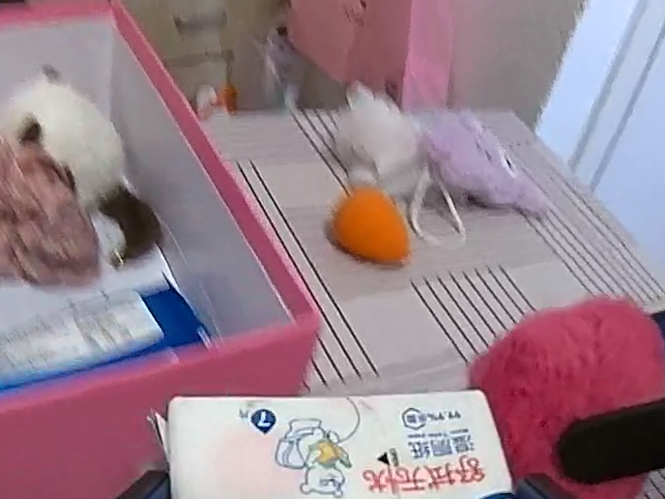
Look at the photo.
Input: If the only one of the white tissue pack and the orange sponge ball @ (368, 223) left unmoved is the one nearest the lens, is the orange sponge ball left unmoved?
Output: No
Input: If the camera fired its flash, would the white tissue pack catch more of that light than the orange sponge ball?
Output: Yes
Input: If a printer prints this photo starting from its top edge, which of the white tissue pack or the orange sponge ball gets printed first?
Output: The orange sponge ball
